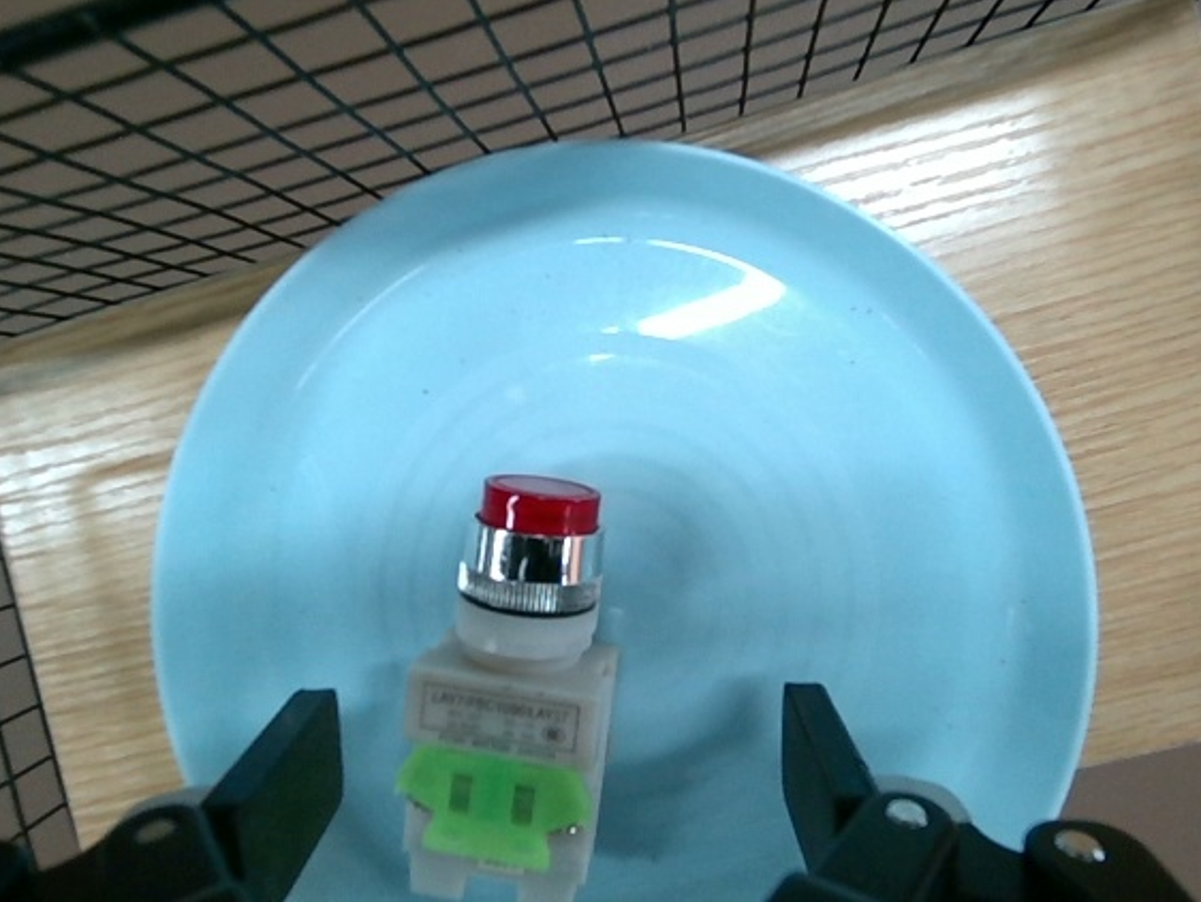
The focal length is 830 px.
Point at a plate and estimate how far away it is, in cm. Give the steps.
Pixel: (823, 432)
Endpoints: (161, 522), (1084, 522)
Apparent size = 1084 - 161 = 923 px
Physical size: about 17.9 cm
Distance from the camera = focal length * physical size / apparent size = 830 * 17.9 / 923 = 16.1 cm
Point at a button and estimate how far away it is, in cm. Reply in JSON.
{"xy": [524, 700], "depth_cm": 15.0}
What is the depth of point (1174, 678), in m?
0.17
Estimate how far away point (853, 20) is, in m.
0.15
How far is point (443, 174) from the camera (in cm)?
16.0
